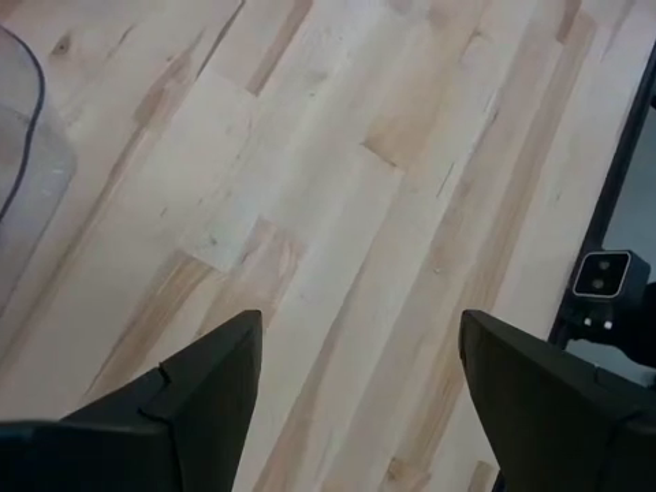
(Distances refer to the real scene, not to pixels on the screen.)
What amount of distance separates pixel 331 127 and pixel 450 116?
110 mm

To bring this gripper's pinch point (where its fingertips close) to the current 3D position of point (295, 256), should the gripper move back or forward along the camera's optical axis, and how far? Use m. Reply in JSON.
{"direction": "forward", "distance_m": 0.223}

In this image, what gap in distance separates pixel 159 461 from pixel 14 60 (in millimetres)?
335

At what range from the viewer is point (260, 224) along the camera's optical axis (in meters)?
0.327

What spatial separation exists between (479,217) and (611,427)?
34.1cm

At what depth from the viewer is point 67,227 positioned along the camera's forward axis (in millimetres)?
290

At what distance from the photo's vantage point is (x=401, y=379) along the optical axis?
0.348 meters

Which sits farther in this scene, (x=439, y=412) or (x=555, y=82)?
(x=555, y=82)

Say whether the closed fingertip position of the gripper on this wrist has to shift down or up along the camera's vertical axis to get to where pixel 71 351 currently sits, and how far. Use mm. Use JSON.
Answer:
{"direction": "down", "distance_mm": 49}

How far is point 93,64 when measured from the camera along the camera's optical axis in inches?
11.95

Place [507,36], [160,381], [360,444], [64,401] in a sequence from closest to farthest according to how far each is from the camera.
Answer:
[160,381], [64,401], [360,444], [507,36]

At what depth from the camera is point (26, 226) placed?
0.283 metres

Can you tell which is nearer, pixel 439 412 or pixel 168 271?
pixel 168 271

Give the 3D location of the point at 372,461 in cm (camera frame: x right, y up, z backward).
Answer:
(3.4, -16.5, -33.6)

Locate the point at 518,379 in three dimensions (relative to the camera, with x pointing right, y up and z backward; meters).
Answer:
(0.035, -0.024, -0.080)

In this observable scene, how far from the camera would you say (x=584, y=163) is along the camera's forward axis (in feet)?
1.389

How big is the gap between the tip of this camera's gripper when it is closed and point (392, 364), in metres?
0.252

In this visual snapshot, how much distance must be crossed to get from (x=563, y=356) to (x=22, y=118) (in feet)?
1.104

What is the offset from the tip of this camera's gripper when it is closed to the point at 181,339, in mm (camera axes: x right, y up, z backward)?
(-111, -45, -195)

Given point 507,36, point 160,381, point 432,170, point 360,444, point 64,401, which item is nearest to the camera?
point 160,381

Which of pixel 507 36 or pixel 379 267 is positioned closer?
pixel 379 267

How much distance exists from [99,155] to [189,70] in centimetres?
8.9

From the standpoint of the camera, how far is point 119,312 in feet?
0.965

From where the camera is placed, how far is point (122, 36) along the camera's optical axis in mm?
311

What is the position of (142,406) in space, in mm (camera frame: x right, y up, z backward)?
(-26, -22, -61)

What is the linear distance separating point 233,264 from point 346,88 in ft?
0.550

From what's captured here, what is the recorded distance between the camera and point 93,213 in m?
0.295
